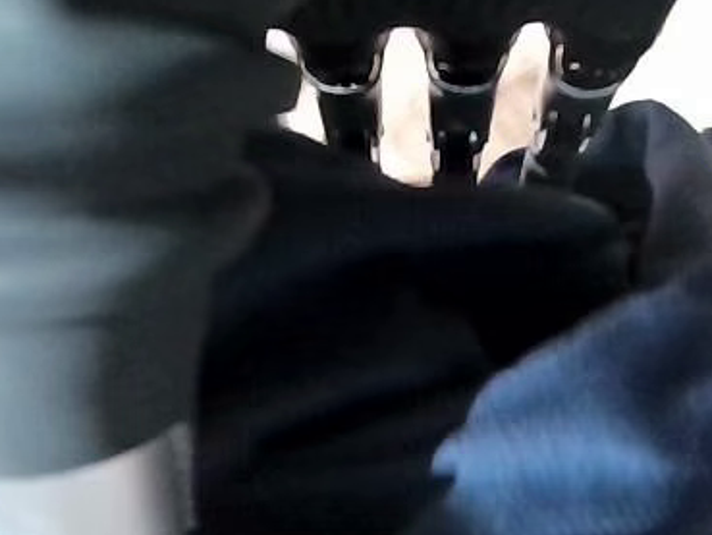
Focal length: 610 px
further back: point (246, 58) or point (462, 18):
point (462, 18)
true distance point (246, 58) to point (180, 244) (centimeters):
2
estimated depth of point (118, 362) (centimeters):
6
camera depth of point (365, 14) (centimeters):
8
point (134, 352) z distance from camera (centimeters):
6
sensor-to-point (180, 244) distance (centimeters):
6
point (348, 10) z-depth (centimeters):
8
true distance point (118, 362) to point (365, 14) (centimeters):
5
